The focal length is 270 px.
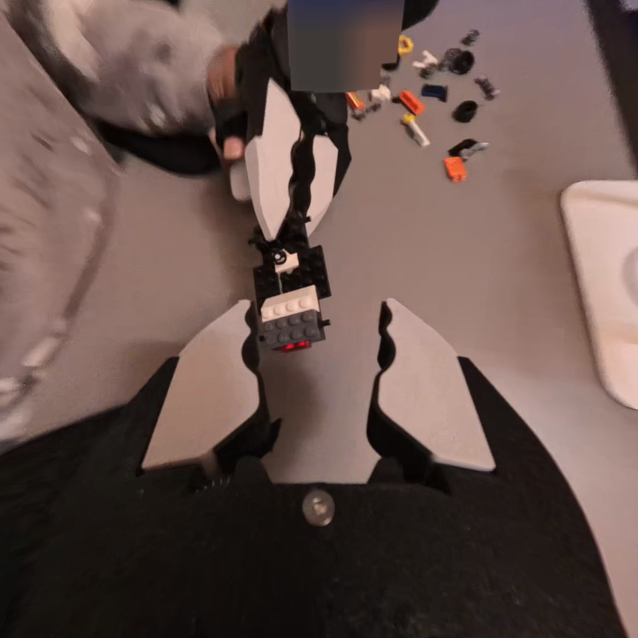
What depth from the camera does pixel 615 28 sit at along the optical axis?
0.345 metres

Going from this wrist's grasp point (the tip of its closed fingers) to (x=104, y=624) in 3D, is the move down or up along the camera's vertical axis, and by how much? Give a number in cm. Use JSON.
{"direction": "down", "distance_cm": 5.1}

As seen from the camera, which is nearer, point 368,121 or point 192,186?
point 192,186

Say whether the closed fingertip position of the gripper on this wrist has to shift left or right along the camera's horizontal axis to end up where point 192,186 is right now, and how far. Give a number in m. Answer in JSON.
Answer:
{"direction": "left", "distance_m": 0.138}

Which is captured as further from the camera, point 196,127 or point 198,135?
point 198,135

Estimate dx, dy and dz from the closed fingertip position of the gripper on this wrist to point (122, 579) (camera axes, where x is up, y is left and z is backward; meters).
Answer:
(-0.048, 0.030, 0.103)

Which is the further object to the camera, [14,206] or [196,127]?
[196,127]

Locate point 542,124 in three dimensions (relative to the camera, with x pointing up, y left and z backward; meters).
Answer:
(0.221, -0.253, -0.304)

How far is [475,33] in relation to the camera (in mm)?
334

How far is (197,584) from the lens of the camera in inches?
1.60

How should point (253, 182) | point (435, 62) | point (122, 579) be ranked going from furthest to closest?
1. point (435, 62)
2. point (253, 182)
3. point (122, 579)

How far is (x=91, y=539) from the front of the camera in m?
0.049

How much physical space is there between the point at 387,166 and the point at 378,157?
0.015m

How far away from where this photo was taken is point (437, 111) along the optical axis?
314 mm

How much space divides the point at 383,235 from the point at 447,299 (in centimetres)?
8.8

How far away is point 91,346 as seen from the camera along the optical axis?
0.795 ft

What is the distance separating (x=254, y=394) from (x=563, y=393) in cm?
27.1

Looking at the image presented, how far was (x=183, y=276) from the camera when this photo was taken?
0.857 ft

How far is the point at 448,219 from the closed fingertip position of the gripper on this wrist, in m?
0.207

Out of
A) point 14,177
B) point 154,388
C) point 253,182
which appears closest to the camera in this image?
point 154,388

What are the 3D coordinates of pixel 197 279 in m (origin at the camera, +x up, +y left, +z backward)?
(0.038, 0.118, -0.260)

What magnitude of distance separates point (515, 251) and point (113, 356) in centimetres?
38.9

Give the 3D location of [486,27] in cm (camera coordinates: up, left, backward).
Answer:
(38.5, -22.1, -35.3)

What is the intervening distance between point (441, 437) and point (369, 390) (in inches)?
6.53

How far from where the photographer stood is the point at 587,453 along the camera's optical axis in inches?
8.37

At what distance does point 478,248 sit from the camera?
0.263 metres
